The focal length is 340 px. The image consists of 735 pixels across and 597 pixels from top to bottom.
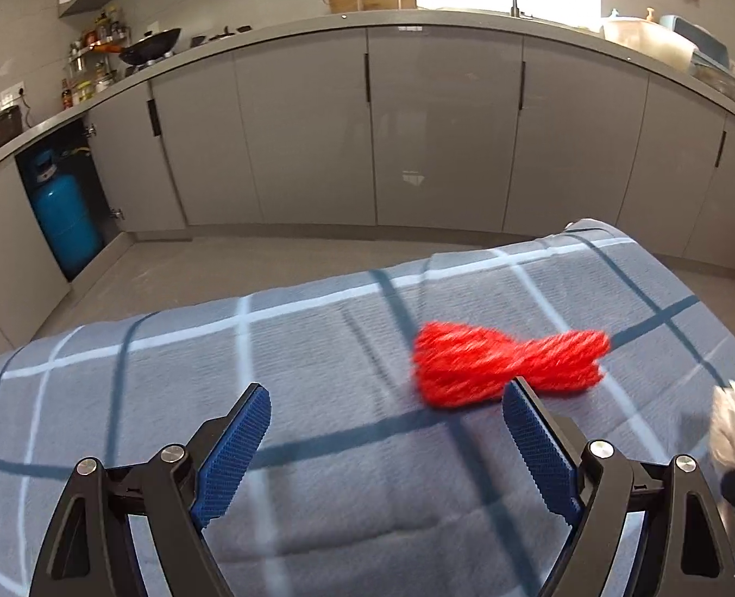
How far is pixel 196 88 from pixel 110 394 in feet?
3.607

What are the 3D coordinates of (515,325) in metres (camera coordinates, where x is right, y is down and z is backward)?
(0.097, 0.018, -0.206)

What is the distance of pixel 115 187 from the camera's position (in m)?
1.163

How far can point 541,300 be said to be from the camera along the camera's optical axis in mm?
221

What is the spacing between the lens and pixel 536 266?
248mm

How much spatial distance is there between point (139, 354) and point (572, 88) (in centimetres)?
107.6

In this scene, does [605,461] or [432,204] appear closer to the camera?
[605,461]

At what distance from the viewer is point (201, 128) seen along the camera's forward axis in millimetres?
958

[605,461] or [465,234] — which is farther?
[465,234]

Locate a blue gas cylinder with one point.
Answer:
(62,215)

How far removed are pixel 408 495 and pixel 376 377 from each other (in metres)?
0.069

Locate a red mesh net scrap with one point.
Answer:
(502, 362)

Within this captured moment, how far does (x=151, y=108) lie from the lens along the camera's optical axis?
904mm

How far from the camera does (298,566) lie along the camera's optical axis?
109 mm

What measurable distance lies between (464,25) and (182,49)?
1351 millimetres

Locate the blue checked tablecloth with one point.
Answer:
[333,482]

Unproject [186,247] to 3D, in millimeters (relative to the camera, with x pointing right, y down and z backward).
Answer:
(-794, -218, -1304)

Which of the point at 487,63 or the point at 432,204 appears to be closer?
the point at 487,63

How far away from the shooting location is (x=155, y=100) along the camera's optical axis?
88.7cm

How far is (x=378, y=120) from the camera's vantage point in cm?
87.7
